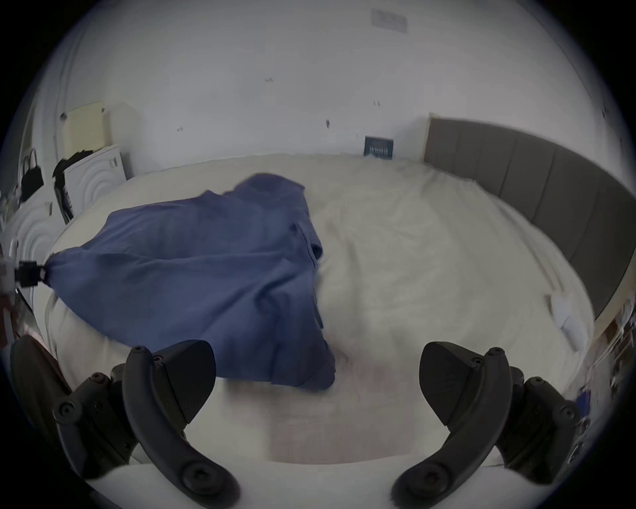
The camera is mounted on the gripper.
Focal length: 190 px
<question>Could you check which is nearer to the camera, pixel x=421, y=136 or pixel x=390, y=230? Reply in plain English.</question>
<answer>Pixel x=421, y=136 and pixel x=390, y=230 differ in depth, and the closer of them is pixel x=390, y=230.</answer>
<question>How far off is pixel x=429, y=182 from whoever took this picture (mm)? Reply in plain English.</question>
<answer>Seen from the camera, pixel x=429, y=182 lies at a depth of 502 millimetres.</answer>
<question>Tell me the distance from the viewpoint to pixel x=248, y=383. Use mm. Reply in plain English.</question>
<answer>From the lens, pixel x=248, y=383 is about 128 millimetres away.</answer>
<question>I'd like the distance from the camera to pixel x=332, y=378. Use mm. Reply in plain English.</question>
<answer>Looking through the camera, pixel x=332, y=378 is about 126 millimetres away.</answer>
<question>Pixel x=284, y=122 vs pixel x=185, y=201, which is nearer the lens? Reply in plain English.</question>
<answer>In the comparison between pixel x=284, y=122 and pixel x=185, y=201, the closer to the camera is pixel x=185, y=201.</answer>
